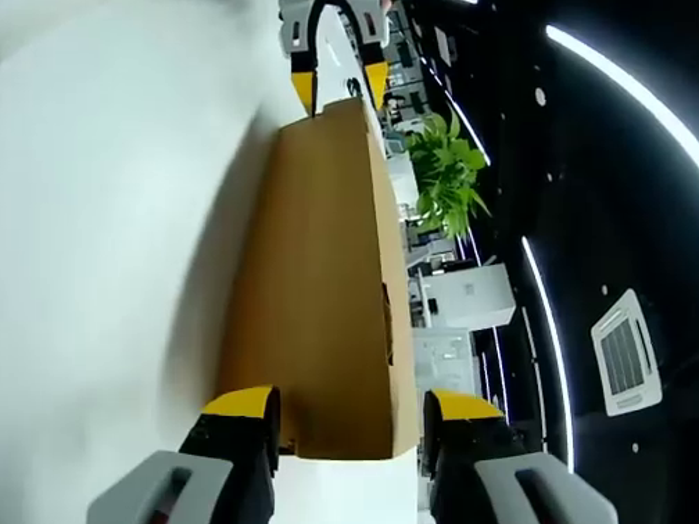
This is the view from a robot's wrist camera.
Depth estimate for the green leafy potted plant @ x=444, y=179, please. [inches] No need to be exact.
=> About 29in from the camera.
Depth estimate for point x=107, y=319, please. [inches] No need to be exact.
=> About 3in from the camera.
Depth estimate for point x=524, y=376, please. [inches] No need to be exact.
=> About 184in from the camera.
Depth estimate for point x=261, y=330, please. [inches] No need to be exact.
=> About 6in from the camera.
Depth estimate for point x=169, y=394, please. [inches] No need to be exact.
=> About 4in from the camera.
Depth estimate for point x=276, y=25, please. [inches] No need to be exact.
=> About 13in from the camera.
